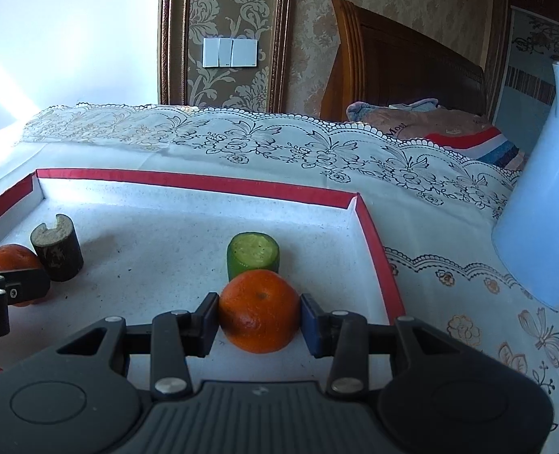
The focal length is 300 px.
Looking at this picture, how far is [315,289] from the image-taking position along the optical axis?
0.196 m

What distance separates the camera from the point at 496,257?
250mm

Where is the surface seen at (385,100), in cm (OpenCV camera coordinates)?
(44.0, -51.6, 110.6)

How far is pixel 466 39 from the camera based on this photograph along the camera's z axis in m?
1.513

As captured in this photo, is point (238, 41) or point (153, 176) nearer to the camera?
point (153, 176)

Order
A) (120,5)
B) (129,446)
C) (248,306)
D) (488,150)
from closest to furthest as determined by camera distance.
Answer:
(129,446)
(248,306)
(120,5)
(488,150)

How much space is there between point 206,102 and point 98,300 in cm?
77.8

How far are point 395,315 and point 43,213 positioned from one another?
30.0cm

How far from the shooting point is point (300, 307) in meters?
0.131

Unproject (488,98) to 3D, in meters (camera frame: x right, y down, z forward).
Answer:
(1.932, -1.155, 2.079)

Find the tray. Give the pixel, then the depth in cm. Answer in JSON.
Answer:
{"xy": [373, 237], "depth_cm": 20.1}

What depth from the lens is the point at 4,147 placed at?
1.134 feet

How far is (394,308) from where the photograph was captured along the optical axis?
0.152 m

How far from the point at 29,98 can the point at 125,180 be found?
2.298ft

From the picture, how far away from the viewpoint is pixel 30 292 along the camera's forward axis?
0.119 meters

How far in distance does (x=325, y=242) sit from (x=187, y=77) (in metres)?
0.719

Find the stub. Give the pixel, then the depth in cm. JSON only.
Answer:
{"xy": [58, 253], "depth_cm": 15.7}

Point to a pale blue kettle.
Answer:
[551, 212]

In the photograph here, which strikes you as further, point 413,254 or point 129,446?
point 413,254

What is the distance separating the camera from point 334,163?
374 mm
